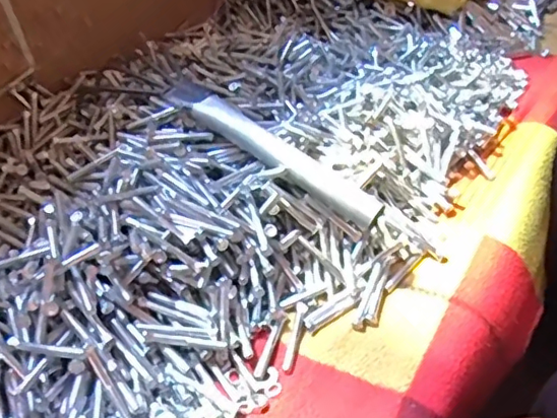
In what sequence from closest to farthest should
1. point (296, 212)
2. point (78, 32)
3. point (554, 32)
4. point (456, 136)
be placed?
point (296, 212) → point (456, 136) → point (78, 32) → point (554, 32)

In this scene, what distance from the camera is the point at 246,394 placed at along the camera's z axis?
40.1 centimetres

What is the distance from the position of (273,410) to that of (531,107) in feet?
1.503

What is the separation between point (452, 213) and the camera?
530 millimetres

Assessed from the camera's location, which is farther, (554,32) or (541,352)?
(554,32)

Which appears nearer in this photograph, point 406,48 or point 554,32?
point 406,48

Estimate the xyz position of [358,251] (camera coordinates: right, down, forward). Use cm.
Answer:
(6.6, 3.5, 47.9)

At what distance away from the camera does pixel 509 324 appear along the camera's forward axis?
1.519ft

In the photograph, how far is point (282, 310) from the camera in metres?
0.449

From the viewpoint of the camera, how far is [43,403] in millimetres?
379

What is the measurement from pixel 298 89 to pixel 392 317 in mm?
320

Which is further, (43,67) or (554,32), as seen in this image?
(554,32)

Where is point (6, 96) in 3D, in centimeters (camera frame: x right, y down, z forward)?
(-27.3, -11.3, 58.0)

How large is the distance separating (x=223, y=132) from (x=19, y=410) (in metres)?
0.261

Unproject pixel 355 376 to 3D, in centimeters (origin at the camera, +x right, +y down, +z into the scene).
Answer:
(5.4, 11.9, 40.8)

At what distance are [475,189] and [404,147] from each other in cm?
8.0

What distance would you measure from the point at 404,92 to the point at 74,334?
41.4 centimetres

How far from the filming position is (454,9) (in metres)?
0.775

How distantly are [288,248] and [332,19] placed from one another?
0.437m

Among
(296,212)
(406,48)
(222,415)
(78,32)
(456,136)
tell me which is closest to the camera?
(222,415)

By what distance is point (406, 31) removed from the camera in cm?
72.2

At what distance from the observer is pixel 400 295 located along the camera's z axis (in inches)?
18.08

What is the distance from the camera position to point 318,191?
45.9cm
